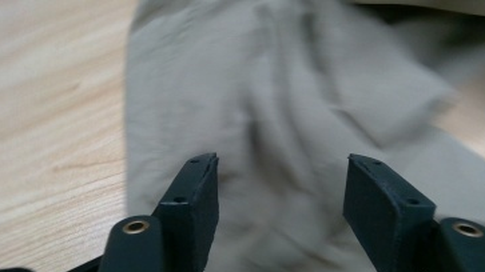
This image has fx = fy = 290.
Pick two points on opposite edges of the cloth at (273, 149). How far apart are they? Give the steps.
Physical size ≈ 18.2 cm
Endpoints: (127, 149), (466, 149)
Size in pixels = 466 - 127 = 339 px
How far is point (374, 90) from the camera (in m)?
0.168
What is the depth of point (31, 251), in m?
0.144
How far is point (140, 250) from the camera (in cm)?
6.0
